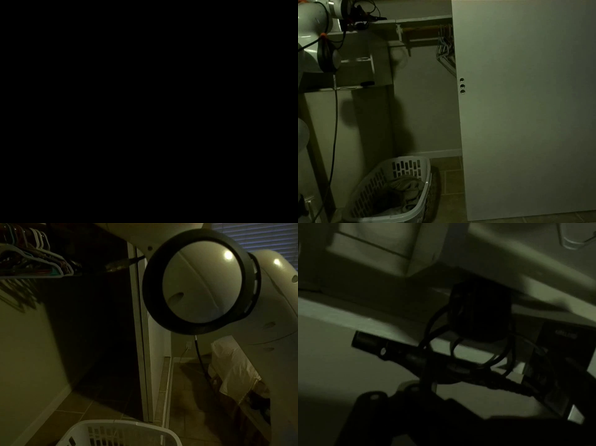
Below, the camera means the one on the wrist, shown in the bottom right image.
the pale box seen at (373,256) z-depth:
52 centimetres
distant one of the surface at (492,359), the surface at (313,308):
the surface at (492,359)
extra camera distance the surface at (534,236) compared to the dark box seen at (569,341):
25 centimetres
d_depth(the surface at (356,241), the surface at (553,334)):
22 centimetres
